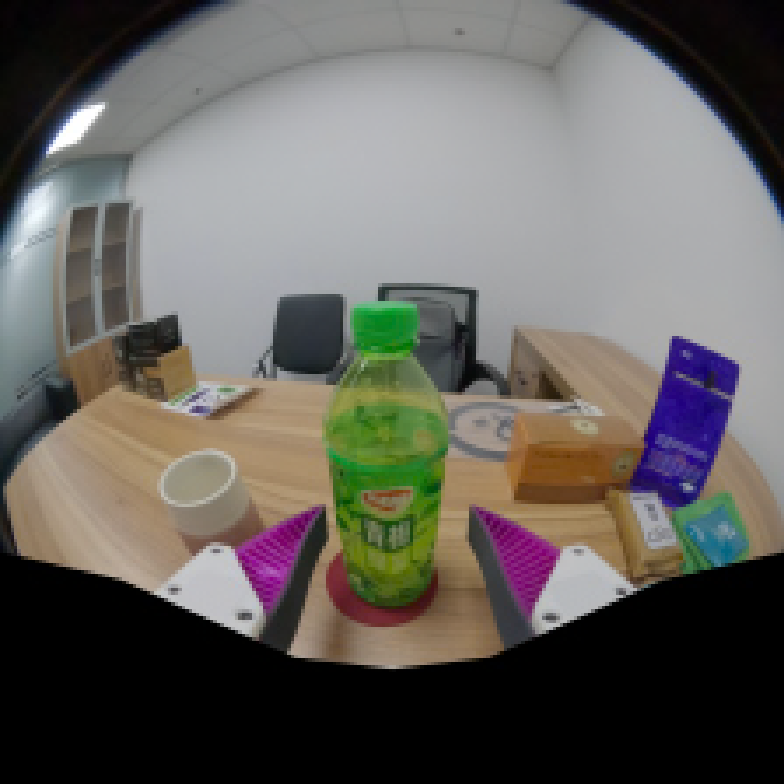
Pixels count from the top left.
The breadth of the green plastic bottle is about 5.3 cm.
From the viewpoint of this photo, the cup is 17.9 cm away.
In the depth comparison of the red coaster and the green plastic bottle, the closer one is the green plastic bottle.
